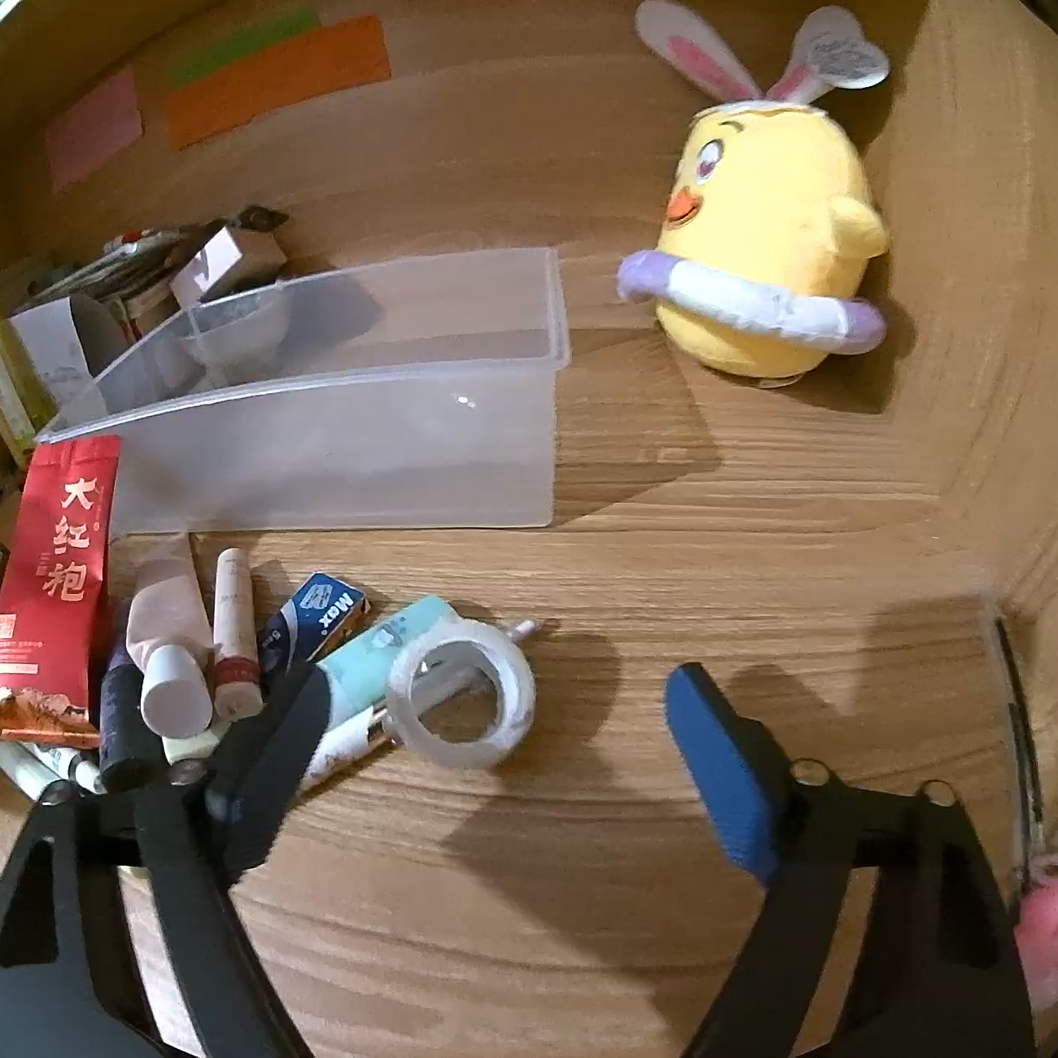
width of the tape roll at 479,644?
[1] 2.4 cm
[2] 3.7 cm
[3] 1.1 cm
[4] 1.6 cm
[2] 3.7 cm
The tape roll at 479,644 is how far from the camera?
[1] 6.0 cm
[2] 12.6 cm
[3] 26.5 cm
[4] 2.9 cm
[2] 12.6 cm
